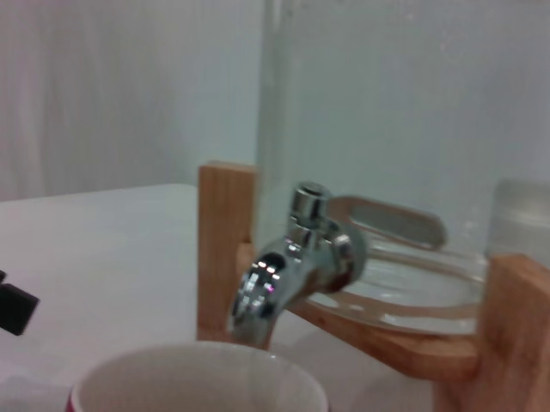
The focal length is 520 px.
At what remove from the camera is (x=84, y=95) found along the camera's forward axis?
74.9 centimetres

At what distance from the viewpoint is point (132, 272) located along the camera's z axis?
505 mm

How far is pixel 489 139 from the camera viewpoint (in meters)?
0.245

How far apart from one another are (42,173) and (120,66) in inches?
10.47

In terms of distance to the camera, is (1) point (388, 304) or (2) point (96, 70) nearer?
(1) point (388, 304)

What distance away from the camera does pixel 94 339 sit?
0.398 m

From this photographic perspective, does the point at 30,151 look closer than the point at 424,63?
No

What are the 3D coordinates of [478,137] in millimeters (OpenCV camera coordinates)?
(92, -33, 244)

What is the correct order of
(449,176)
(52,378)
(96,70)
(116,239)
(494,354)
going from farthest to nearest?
(96,70)
(116,239)
(52,378)
(449,176)
(494,354)

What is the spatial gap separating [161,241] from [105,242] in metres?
0.058

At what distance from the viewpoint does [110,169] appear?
2.542 feet

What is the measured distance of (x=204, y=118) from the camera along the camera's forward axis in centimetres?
66.6

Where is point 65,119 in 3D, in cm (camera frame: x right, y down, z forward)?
(-32.1, -13.3, 78.2)

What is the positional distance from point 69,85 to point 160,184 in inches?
7.65

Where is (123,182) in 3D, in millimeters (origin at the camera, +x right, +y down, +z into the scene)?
(-234, -40, 775)

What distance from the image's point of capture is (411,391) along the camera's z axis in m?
0.373

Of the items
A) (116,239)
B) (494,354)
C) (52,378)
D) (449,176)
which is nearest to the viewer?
(494,354)

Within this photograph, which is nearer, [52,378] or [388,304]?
[388,304]

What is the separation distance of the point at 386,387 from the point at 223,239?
0.172m

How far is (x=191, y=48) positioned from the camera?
0.634 metres

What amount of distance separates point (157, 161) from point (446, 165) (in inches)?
21.44

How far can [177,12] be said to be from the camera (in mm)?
625

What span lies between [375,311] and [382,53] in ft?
0.371
